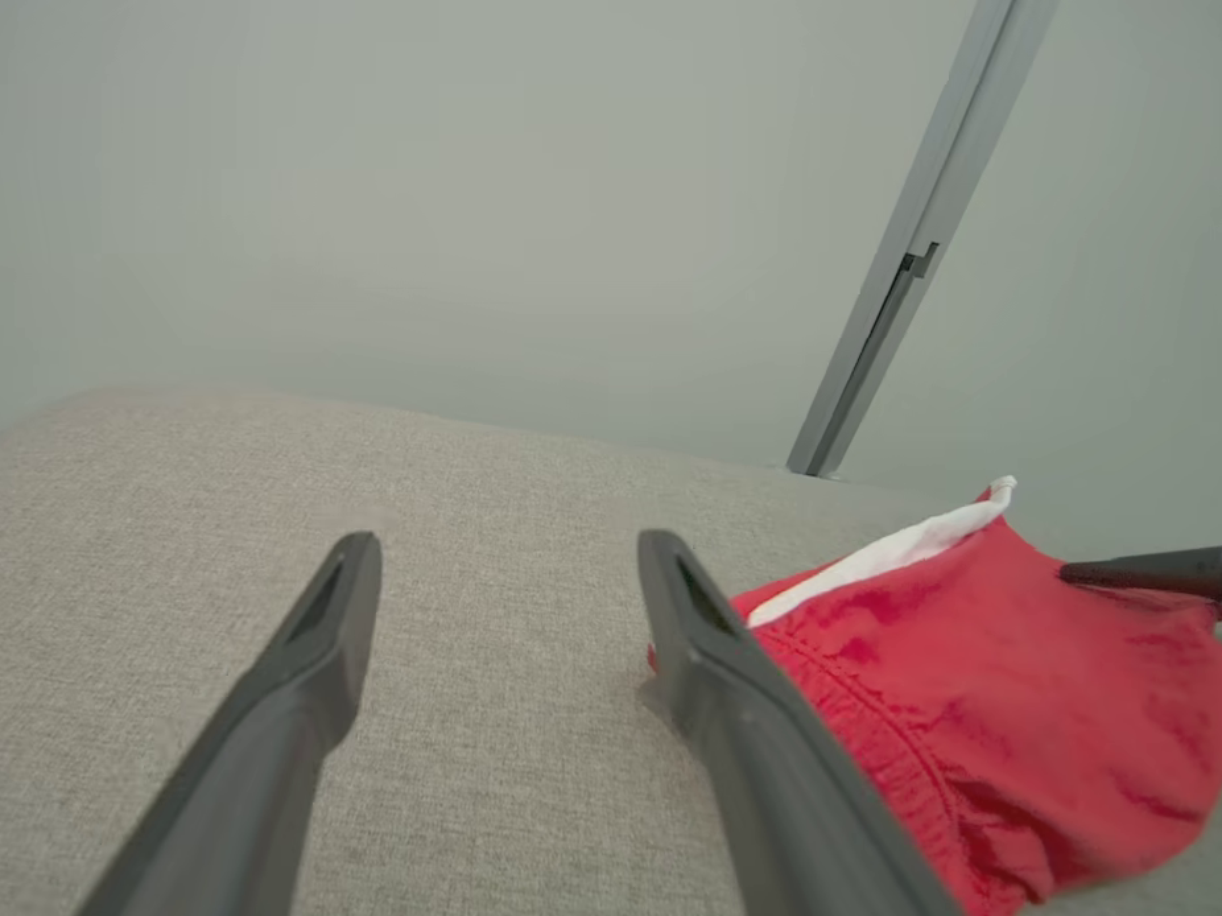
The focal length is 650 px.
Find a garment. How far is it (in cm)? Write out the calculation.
Location: (1043, 710)
Opposite edges: (916, 528), (1169, 857)
Apparent span = sqrt((1169 - 916)^2 + (857 - 528)^2) = 415 px
Real span ≈ 15.6 cm
Depth = focal length * real span / apparent span = 650 * 15.6 / 415 = 24.4 cm
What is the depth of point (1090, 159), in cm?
57.6
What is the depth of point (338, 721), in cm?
8.1
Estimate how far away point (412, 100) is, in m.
0.57
